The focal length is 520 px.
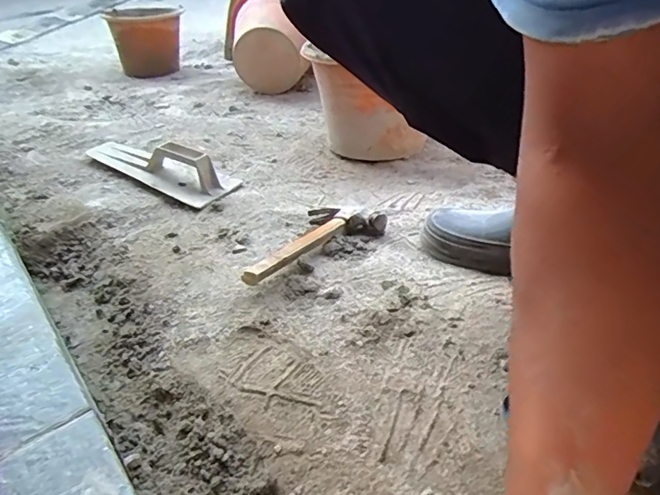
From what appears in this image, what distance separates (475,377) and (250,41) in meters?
1.147

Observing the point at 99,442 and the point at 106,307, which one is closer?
the point at 99,442

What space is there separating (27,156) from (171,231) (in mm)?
469

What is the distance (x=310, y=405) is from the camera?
0.496 m

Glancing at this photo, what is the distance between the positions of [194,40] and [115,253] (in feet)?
6.266

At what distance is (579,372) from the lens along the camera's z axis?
0.844 ft

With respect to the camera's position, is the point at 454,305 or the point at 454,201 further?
the point at 454,201

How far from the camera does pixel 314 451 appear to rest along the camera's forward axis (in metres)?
0.458

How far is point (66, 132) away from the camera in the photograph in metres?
1.089

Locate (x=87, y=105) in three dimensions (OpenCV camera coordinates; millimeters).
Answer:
(-691, -403, 1450)

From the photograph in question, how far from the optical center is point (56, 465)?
0.364 metres

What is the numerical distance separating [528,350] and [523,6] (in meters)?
0.168

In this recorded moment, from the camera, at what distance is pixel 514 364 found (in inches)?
11.23

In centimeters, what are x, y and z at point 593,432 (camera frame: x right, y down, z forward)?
(12.2, 8.6, 25.0)

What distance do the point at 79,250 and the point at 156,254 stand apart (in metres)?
0.136

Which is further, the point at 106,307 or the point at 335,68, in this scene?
the point at 335,68

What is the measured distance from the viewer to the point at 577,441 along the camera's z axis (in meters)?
0.252

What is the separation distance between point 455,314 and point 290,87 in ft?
3.548

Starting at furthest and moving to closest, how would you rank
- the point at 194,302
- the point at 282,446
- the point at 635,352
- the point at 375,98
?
the point at 375,98 > the point at 194,302 > the point at 282,446 > the point at 635,352

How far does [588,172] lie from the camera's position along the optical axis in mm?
263

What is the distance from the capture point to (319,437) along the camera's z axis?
1.536 feet

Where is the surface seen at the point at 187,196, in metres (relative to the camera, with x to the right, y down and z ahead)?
(-0.236, -0.084, 0.851)

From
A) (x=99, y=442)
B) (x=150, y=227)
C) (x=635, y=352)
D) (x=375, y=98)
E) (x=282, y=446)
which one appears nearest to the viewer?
(x=635, y=352)
